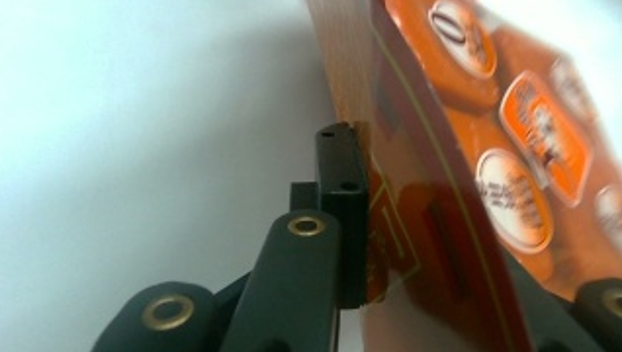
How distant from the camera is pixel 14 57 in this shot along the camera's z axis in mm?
161

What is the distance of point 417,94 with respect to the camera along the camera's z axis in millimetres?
71

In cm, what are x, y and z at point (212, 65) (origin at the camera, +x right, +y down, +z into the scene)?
(-4.3, -4.9, 18.9)

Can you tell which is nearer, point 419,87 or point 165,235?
point 419,87

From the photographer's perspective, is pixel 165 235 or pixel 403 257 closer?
pixel 403 257

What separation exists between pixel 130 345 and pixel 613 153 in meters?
0.293

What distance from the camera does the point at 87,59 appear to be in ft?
0.560

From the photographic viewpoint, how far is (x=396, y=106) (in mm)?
77

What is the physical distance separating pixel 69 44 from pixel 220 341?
15.8 cm

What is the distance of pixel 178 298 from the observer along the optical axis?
6.2cm

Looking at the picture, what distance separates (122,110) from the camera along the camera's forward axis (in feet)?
0.543

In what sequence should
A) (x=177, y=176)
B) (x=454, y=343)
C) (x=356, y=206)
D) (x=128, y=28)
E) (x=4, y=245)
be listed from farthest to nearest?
(x=128, y=28) → (x=177, y=176) → (x=4, y=245) → (x=356, y=206) → (x=454, y=343)

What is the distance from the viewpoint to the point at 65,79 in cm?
16.4

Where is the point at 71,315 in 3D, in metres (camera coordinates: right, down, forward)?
(-0.072, 0.042, 0.128)

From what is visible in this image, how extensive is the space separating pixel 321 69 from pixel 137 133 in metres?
0.092

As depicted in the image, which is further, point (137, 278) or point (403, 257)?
point (137, 278)

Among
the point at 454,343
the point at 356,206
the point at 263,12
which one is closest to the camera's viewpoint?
the point at 454,343

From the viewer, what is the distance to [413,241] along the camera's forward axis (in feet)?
0.240

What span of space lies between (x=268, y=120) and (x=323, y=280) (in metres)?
0.130

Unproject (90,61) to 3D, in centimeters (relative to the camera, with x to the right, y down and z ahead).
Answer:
(-8.7, -4.5, 17.1)

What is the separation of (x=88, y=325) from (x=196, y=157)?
0.223 feet

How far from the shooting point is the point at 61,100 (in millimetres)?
159

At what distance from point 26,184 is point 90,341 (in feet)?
0.184
